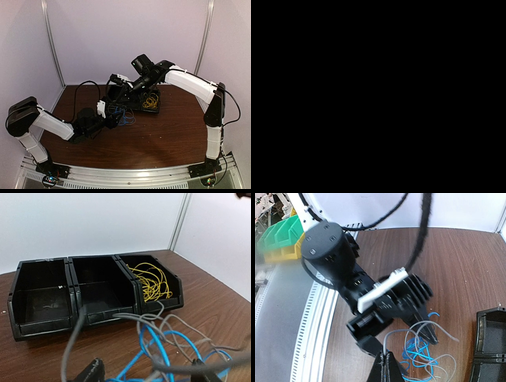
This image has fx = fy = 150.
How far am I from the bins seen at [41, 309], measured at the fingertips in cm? 29.1 centimetres
